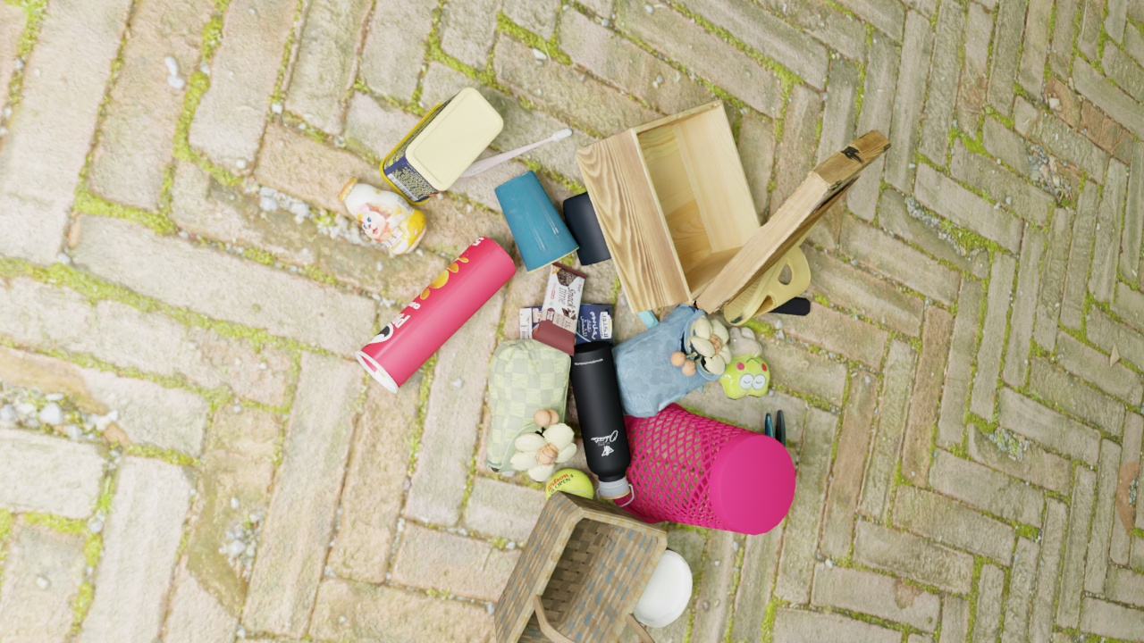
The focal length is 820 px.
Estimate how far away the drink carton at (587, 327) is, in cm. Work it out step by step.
Edges: (518, 323), (613, 323)
Actual size across the line of sight ≈ 13.0 cm
Size in the image = 613 - 518 = 95 px
Depth = focal length · actual size / size in the image = 820 · 13.0 / 95 = 112.2 cm
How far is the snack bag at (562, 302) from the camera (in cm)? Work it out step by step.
Edges: (573, 268), (551, 347)
Actual size across the line of sight ≈ 10.8 cm
Size in the image = √((573 - 551)² + (347 - 268)²) = 82 px
Depth = focal length · actual size / size in the image = 820 · 10.8 / 82 = 108.0 cm
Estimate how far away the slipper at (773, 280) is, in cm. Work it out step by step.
Edges: (728, 323), (805, 255)
Actual size across the line of sight ≈ 15.8 cm
Size in the image = √((805 - 728)² + (323 - 255)²) = 103 px
Depth = focal length · actual size / size in the image = 820 · 15.8 / 103 = 125.8 cm
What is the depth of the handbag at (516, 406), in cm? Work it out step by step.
Edges: (514, 340), (511, 473)
Actual size across the line of sight ≈ 17.2 cm
Size in the image = √((514 - 511)² + (473 - 340)²) = 133 px
Depth = focal length · actual size / size in the image = 820 · 17.2 / 133 = 106.0 cm
